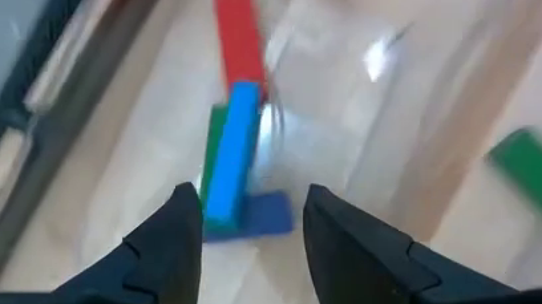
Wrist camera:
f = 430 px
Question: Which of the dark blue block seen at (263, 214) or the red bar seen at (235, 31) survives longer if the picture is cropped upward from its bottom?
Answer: the red bar

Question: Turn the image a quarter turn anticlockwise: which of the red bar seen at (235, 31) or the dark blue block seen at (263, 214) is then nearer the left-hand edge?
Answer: the red bar

